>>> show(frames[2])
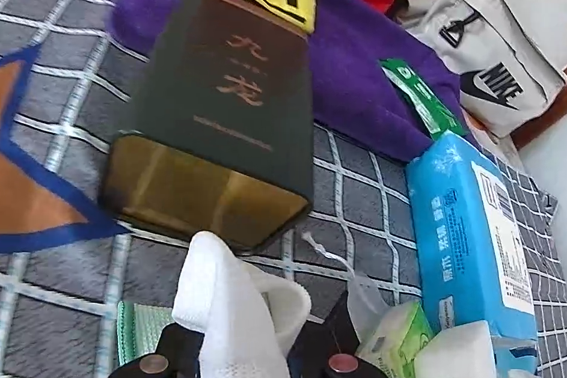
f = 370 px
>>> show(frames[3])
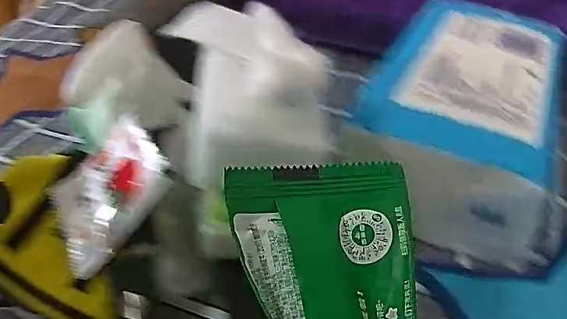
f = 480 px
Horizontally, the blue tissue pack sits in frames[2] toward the right.
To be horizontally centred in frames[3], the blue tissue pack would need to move left.
